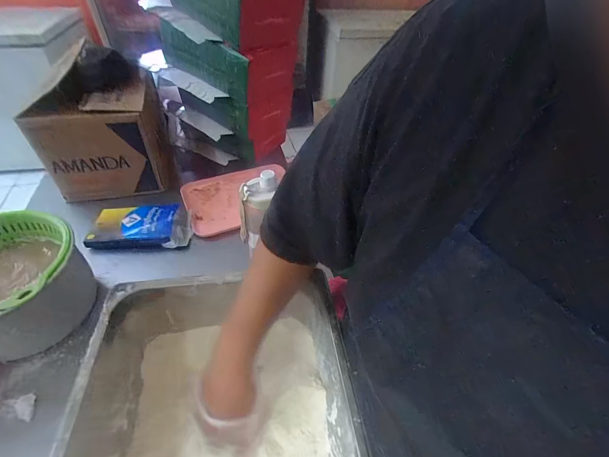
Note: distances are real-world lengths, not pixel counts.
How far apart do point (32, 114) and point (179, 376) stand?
1.977 ft

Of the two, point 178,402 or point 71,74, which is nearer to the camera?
point 178,402

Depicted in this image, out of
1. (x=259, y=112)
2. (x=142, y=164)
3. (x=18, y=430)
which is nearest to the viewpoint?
(x=18, y=430)

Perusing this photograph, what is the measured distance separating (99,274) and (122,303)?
0.271 metres

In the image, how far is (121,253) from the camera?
2.161 feet

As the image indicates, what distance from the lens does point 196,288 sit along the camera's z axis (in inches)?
18.31

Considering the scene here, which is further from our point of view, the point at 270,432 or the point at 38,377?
the point at 38,377

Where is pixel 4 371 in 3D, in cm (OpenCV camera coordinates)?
(-49.1, 23.4, 49.3)

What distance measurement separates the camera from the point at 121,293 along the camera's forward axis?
1.431 feet

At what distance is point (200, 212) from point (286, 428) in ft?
1.703

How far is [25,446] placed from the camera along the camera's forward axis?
431 millimetres

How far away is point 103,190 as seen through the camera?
778 millimetres

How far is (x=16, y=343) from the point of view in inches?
18.68

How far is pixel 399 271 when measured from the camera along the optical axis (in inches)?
8.98

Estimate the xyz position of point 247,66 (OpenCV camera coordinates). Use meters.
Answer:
(-0.133, -0.378, 0.706)

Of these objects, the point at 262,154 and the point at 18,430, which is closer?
the point at 18,430

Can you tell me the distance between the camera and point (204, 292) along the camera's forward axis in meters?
0.473

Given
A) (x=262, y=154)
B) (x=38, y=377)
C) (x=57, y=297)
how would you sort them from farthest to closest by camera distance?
(x=262, y=154)
(x=57, y=297)
(x=38, y=377)

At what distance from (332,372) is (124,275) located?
0.496 meters

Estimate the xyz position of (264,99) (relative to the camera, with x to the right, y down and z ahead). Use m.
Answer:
(-0.105, -0.338, 0.791)

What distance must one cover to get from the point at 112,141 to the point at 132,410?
0.562 m

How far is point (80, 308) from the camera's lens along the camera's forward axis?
0.568 metres

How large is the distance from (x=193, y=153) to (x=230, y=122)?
0.683ft
